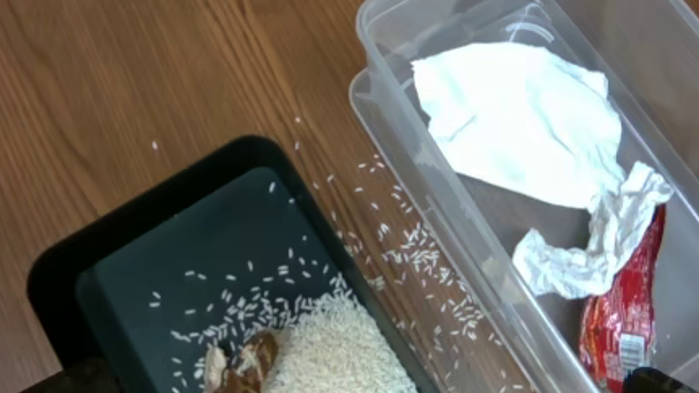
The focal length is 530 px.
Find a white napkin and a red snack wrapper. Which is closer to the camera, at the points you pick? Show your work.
White napkin: at (526, 122), depth ~ 39.0 cm
Red snack wrapper: at (617, 338), depth ~ 34.3 cm
Compare the depths: 34.3 < 39.0
Answer: red snack wrapper
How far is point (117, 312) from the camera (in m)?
0.367
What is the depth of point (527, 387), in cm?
36.6
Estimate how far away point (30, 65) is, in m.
0.414
